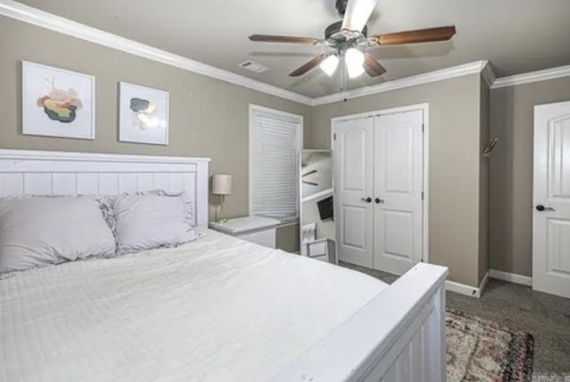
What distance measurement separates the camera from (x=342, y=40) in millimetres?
1861

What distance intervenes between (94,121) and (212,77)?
1273mm

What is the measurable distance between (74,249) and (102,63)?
1.56 m

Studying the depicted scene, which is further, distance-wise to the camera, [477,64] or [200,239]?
[477,64]

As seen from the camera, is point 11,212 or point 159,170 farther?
point 159,170

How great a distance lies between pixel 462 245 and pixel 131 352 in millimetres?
3247

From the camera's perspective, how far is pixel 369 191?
383cm

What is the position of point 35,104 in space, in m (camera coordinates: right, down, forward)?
(-1.76, -0.61, 2.08)

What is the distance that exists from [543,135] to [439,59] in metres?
1.43

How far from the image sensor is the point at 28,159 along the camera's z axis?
2.00 metres

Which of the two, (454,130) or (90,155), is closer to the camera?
(90,155)

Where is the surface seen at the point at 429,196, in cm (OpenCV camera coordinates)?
(165, 6, 332)

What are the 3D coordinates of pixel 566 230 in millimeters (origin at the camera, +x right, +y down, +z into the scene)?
(2893, 409, 2980)

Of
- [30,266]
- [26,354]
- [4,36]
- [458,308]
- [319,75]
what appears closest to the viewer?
[26,354]

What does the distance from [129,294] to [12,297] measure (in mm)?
465

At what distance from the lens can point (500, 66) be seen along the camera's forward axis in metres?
2.98

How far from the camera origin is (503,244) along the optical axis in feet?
11.4

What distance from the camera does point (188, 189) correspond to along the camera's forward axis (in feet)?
9.51

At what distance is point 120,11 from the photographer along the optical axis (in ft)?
6.69

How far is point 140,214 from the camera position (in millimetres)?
2034

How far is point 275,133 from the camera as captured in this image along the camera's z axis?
3922 millimetres

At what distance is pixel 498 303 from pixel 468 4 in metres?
2.66

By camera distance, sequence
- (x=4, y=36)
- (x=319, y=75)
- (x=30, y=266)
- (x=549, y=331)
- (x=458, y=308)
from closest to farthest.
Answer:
(x=30, y=266), (x=4, y=36), (x=549, y=331), (x=458, y=308), (x=319, y=75)
